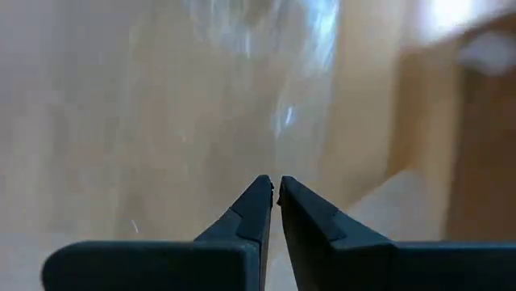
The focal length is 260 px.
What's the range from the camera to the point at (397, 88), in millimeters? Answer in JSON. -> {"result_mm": 164}
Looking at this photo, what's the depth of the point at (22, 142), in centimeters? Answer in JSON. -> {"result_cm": 12.0}
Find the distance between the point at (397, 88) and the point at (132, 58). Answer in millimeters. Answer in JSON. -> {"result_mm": 154}
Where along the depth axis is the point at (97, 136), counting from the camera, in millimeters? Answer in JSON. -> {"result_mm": 127}
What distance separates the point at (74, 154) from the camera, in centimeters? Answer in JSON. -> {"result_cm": 12.6}
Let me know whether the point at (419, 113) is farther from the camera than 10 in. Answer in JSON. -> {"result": false}
